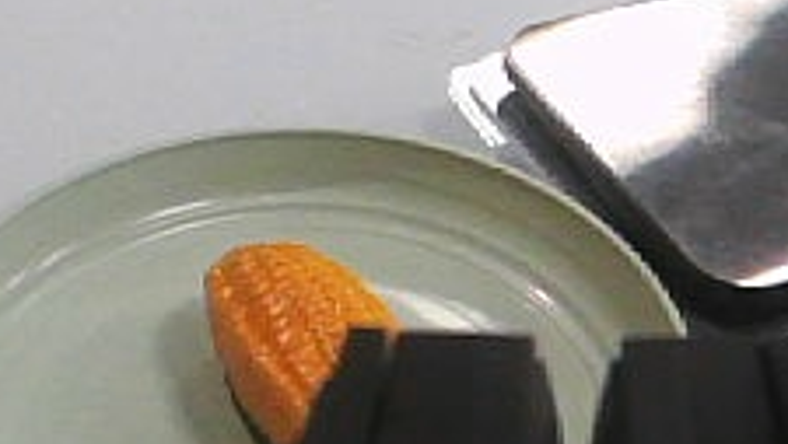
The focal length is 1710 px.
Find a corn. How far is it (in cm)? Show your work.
Pixel: (285, 302)
Edge pixels: (230, 383), (333, 259)
Size in the image = sqrt((333 - 230)^2 + (383 - 259)^2) = 161 px
Actual size: about 4.1 cm
Depth = focal length * actual size / size in the image = 1710 * 4.1 / 161 = 43.5 cm
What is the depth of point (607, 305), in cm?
47.9
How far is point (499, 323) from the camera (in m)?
0.482
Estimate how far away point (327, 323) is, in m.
0.423
